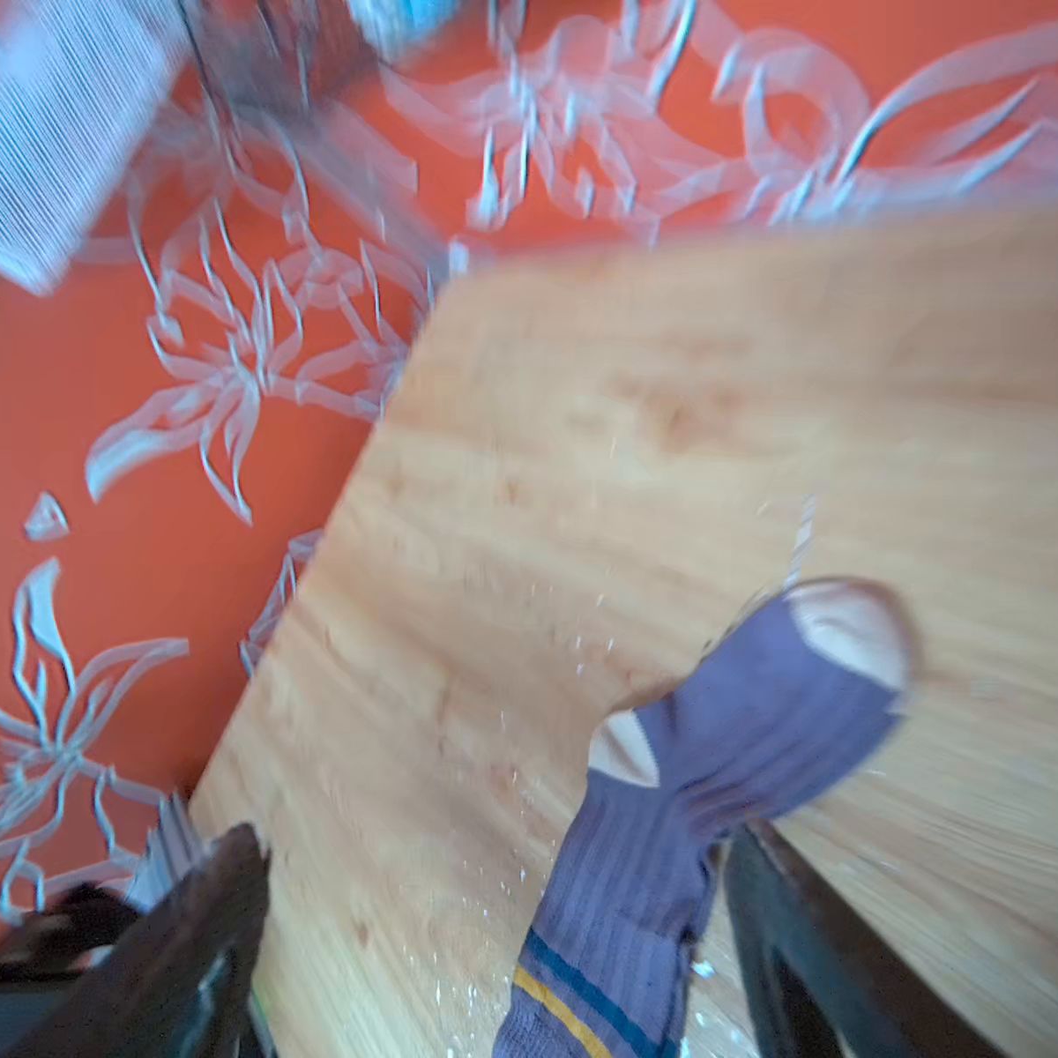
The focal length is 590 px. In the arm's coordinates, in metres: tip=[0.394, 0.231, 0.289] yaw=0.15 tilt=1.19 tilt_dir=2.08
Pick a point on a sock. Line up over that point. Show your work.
Sock: at (780, 714)
Spot straight below the gripper: (892, 904)
Offset right in the picture ~ -0.025 m
Offset up in the picture ~ 0.083 m
Picture right, in the arm's axes = (cos(yaw), sin(yaw)) = (cos(0.15), sin(0.15)) = (0.989, 0.149)
Picture up, in the arm's axes = (-sin(yaw), cos(yaw)) = (-0.149, 0.989)
Move = offset right * picture right + offset up * picture up = -0.025 * (0.989, 0.149) + 0.083 * (-0.149, 0.989) = (-0.037, 0.078) m
New position = tip + move = (0.394, 0.231) + (-0.037, 0.078) = (0.357, 0.309) m
Length of the move = sqrt((-0.037)**2 + 0.078**2) = 0.086 m
Lined up already (within 0.02 m)? 0.086 >= 0.02, so no
